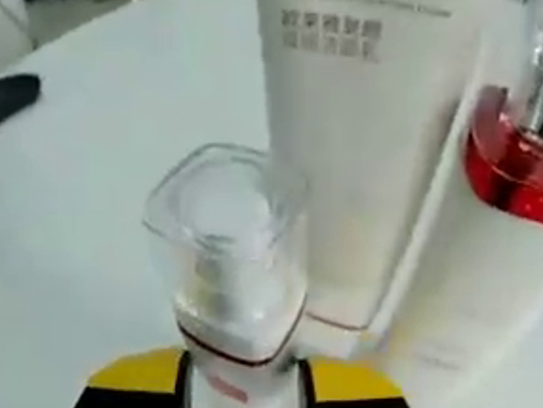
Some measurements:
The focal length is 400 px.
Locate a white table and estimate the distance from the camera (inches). x=48, y=265, 8 in
